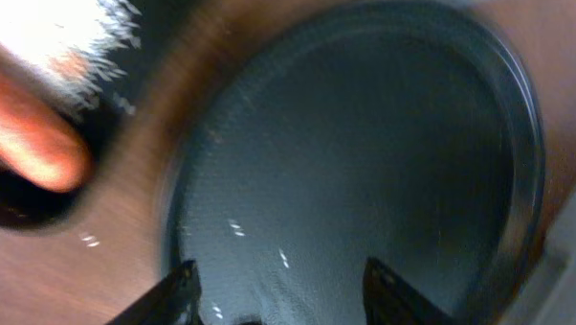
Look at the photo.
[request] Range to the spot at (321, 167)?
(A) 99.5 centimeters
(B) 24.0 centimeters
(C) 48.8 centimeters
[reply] B
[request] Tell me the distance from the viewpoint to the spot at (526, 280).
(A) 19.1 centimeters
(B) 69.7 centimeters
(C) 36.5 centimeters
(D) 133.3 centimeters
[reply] C
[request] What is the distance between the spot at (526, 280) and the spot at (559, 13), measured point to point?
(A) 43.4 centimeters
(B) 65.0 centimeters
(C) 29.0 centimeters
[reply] C
